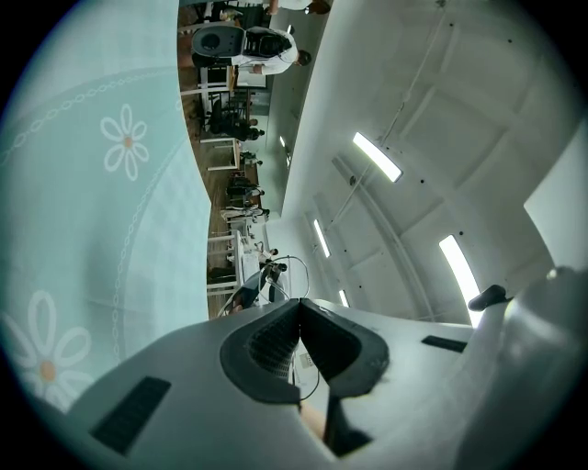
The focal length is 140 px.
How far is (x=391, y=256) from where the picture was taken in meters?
2.502

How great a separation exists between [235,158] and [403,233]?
12.796 feet

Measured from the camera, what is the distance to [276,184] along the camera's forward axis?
5335 millimetres

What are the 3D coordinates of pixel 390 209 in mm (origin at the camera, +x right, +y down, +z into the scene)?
(2015, -499, 2644)

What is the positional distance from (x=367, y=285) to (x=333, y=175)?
349.0 centimetres

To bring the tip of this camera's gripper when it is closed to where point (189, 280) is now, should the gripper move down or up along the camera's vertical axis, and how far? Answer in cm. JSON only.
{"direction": "down", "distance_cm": 12.2}

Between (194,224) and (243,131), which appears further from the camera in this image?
(243,131)

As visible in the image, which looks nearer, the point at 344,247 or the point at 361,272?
the point at 361,272

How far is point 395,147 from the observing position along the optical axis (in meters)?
2.243

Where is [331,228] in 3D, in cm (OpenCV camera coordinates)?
(120.3, -16.4, 470.1)

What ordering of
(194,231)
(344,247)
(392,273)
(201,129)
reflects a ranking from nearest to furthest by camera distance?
(194,231)
(201,129)
(392,273)
(344,247)

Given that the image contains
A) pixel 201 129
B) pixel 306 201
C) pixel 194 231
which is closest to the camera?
pixel 194 231

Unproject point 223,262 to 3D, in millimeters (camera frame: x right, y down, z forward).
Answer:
(-1906, 795, 3365)

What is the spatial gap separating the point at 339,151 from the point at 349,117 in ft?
3.491

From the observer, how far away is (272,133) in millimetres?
5514

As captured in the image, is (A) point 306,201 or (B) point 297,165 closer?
(B) point 297,165

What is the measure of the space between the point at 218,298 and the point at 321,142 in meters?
4.609

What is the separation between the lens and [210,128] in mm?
1965

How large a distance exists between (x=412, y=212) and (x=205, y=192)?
122.25 inches

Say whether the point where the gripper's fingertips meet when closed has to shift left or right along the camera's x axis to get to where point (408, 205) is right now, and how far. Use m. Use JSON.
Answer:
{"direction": "right", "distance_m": 2.160}

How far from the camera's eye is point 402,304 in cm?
242.8

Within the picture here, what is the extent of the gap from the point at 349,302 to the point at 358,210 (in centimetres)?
285.5

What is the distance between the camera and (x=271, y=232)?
5.160 metres

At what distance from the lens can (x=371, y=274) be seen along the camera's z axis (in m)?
3.305

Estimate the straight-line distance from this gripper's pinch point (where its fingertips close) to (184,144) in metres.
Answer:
0.664

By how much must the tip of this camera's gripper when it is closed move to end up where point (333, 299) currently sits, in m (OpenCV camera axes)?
(1.329, 2.331, 4.459)

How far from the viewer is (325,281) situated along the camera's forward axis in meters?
4.978
